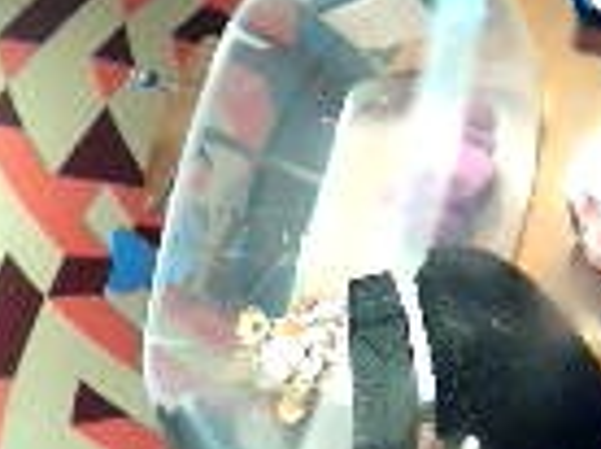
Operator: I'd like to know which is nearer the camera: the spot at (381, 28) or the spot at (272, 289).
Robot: The spot at (381, 28) is the nearer one.
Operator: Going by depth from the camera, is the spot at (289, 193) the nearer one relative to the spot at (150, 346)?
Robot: No.
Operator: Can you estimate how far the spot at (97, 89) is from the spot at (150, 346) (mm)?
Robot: Around 2394 mm, point to point.
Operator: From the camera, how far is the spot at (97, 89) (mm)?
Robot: 2099 mm.
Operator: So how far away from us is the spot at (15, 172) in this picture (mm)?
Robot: Looks like 1771 mm.
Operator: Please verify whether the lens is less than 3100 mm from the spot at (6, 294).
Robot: Yes.
